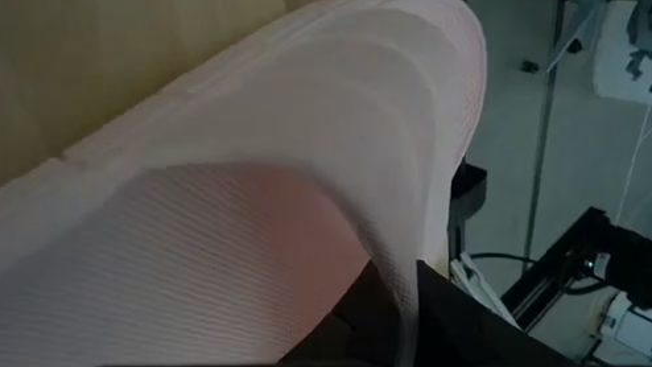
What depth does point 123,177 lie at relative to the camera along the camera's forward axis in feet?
0.347

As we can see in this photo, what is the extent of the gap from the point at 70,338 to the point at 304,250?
6.8 centimetres

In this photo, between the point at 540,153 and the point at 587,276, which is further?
the point at 540,153

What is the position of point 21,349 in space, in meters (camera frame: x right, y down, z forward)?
(-0.073, 0.040, 0.105)

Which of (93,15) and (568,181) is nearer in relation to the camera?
(93,15)

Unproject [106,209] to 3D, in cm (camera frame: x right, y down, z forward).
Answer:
(-5.2, 0.6, 10.6)

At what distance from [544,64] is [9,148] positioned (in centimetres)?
226.0

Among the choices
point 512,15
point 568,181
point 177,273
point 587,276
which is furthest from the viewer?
point 568,181

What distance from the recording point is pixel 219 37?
124 mm

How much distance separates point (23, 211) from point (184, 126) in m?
0.039

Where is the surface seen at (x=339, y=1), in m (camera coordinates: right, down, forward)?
(0.005, -0.055, 0.133)

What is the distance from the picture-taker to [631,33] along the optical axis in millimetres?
1533

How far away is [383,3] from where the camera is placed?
0.456 ft

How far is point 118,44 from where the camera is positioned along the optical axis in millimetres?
108

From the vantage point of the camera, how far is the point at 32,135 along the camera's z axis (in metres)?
0.103

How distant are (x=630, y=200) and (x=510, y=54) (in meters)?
2.547

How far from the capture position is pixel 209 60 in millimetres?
119

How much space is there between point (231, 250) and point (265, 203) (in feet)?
0.056

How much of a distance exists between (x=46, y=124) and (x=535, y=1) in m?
2.056

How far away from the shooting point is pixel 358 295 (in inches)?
3.21

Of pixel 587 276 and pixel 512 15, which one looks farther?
pixel 512 15

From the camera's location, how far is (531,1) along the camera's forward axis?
1.747 meters

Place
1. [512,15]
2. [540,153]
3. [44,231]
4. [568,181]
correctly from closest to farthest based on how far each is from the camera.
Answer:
[44,231]
[512,15]
[540,153]
[568,181]
